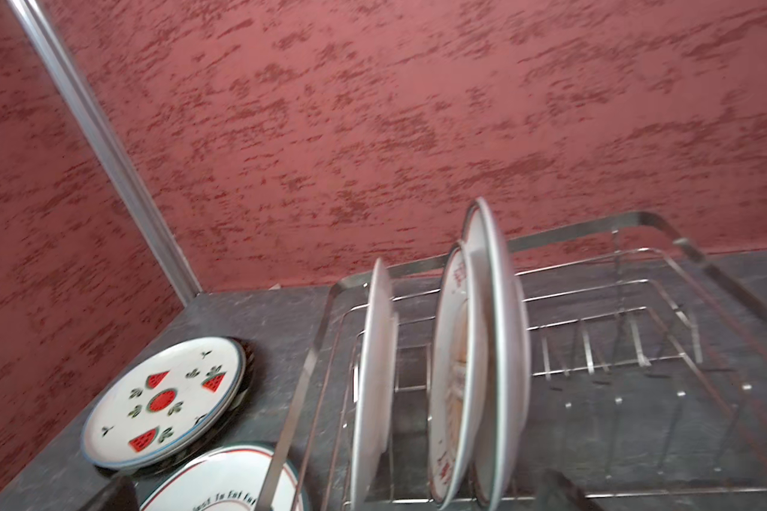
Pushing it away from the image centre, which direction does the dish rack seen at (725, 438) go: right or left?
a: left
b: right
b
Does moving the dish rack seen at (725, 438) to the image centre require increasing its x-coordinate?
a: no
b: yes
a
